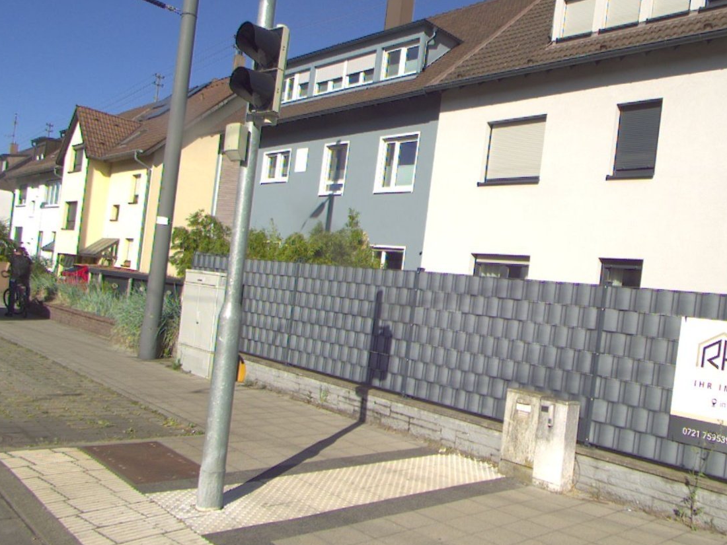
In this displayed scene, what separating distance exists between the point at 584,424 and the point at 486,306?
5.58 feet

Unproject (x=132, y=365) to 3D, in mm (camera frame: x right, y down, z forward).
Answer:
(-3680, 1478, 11287)

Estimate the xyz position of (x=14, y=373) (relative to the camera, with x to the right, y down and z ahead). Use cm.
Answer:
(-476, 138, 992)

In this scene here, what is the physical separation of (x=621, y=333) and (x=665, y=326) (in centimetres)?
42

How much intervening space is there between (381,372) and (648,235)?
630 centimetres

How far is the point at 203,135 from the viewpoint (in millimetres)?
25419

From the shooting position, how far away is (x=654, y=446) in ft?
16.8

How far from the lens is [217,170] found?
25.5 metres

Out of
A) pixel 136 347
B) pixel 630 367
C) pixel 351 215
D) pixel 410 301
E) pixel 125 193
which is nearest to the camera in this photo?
pixel 630 367

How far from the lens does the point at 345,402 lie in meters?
8.30

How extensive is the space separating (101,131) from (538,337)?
32.8 metres

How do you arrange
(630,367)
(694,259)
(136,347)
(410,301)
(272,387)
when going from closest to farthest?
(630,367) → (410,301) → (272,387) → (694,259) → (136,347)

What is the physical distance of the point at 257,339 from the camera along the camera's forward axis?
33.5 feet

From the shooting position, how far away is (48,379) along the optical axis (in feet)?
32.0

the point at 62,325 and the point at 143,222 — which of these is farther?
the point at 143,222

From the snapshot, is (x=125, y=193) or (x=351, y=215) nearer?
(x=351, y=215)

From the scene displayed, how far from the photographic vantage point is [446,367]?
7.15m

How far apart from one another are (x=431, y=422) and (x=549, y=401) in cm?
177

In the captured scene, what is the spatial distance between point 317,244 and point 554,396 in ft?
32.4

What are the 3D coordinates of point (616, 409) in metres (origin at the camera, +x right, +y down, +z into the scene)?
(2.24, 1.17, 5.47)

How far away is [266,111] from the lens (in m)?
4.52

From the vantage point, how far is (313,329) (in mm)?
9127

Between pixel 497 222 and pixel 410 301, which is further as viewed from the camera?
pixel 497 222
